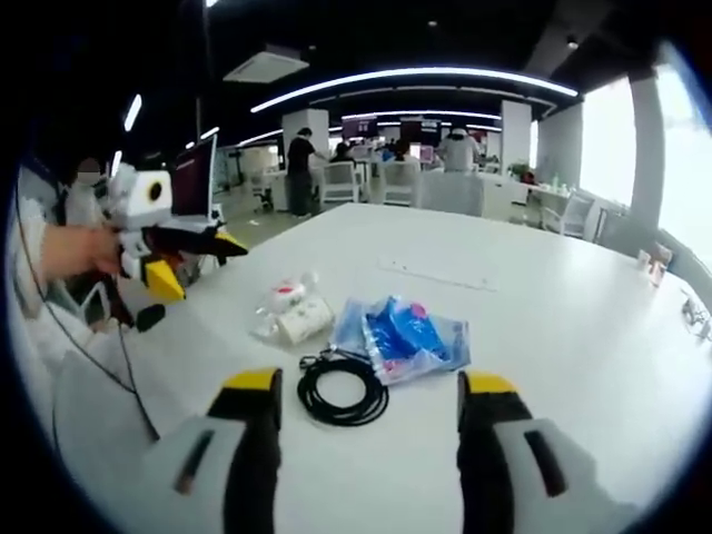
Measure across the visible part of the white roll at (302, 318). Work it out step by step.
Actual span ~ 5.2 cm
Edges: (295, 306), (313, 334)
Span in the image = sqrt((313 - 295)**2 + (334 - 306)**2) = 33 px
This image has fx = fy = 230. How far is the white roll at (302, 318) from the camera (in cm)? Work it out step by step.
Depth = focal length * actual span / span in the image = 230 * 5.2 / 33 = 36.2 cm
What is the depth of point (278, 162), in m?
5.445
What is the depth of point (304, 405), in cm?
25.4
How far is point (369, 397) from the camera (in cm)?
26.6
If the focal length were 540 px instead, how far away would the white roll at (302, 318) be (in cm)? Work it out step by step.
Depth = focal length * actual span / span in the image = 540 * 5.2 / 33 = 85.1 cm
